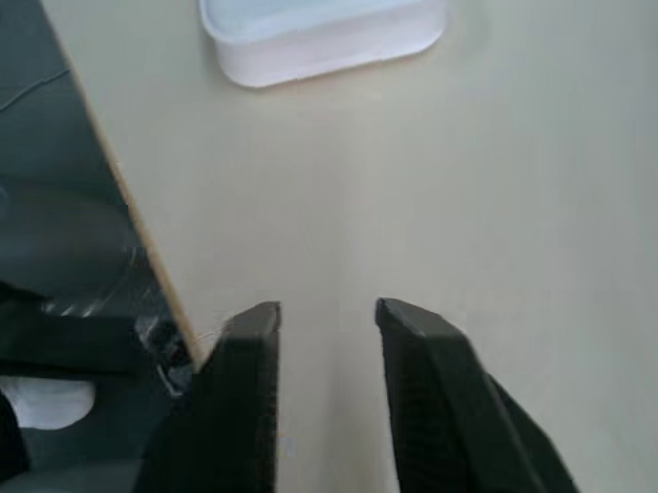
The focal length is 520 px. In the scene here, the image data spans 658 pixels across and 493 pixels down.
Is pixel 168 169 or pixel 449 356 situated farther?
pixel 168 169

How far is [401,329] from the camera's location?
0.278ft

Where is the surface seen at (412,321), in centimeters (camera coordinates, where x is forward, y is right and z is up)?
(8.6, 1.4, -1.2)

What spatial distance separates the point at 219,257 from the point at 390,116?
0.241ft

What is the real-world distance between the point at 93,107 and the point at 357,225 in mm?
115

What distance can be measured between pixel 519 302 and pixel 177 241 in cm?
10.2

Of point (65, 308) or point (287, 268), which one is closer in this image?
point (287, 268)

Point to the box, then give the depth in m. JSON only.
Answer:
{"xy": [323, 4], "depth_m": 0.165}

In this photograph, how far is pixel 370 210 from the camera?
0.161 m

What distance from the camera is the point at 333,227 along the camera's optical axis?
0.522ft

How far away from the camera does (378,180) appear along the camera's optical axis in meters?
0.166

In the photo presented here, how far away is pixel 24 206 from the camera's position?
0.359 meters

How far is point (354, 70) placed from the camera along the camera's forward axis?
18.6 centimetres

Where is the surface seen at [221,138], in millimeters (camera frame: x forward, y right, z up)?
(180, -38, 38)

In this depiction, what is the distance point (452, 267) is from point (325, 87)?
0.080 metres

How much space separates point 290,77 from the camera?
0.182 m

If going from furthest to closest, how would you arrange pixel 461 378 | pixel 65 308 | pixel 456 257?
pixel 65 308
pixel 456 257
pixel 461 378

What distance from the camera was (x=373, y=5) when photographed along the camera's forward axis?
0.164 meters
